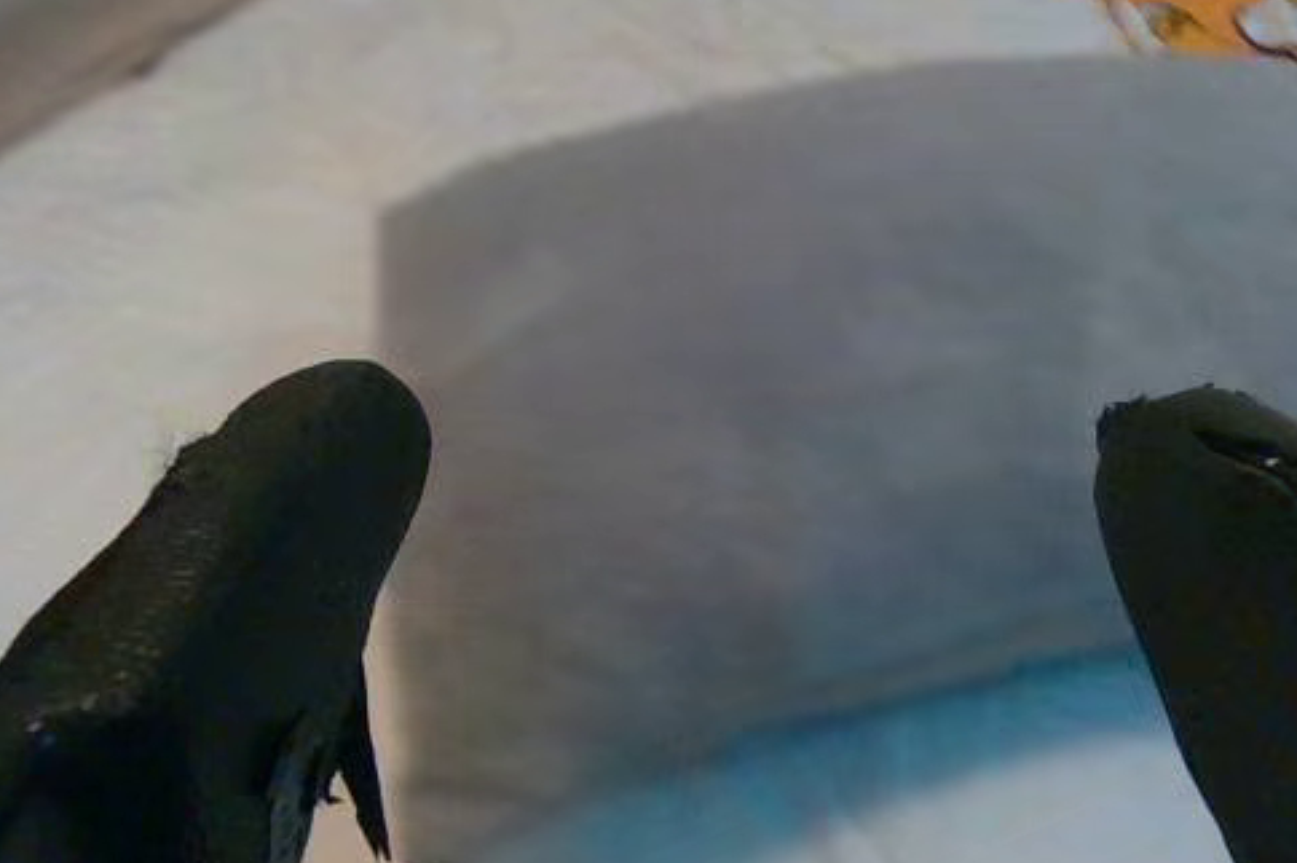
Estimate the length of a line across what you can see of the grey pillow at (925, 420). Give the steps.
Real span ≈ 19.2 cm
Edge pixels: (824, 86), (1001, 668)
Span in pixels = √((1001 − 824)² + (668 − 86)²) = 608 px
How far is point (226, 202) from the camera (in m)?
0.632
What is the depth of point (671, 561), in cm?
25.2
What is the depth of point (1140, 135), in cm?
33.2
